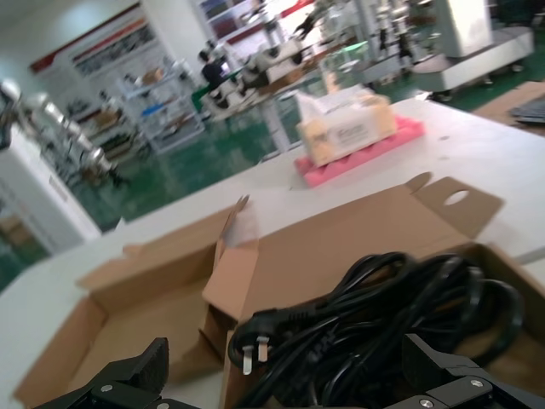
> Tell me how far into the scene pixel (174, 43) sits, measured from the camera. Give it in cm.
626.2 centimeters.
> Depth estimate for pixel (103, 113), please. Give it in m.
6.490 meters.
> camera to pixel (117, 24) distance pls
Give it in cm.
611.2 centimeters.
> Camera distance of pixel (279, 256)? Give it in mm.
440 millimeters.
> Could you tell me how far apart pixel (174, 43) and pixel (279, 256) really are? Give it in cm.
688.1 centimeters.
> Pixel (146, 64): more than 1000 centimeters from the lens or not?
No.
